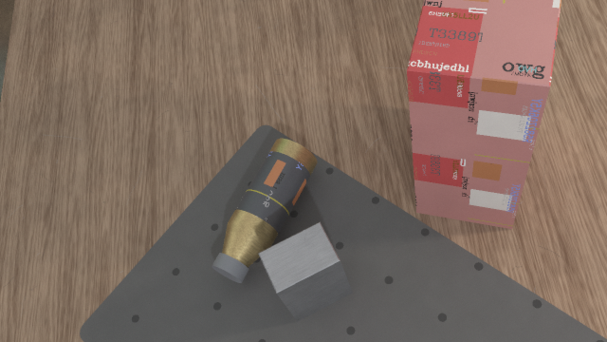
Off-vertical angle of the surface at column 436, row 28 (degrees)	90 deg
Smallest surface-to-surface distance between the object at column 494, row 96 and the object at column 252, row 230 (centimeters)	9.7 cm
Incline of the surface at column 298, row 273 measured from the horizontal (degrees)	0 deg
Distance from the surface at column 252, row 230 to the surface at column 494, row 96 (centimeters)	24.8 cm
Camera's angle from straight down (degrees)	29 deg
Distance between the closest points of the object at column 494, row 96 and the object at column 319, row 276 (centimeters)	8.5 cm
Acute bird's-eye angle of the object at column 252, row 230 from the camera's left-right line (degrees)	62 deg
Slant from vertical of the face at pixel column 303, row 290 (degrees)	0 deg
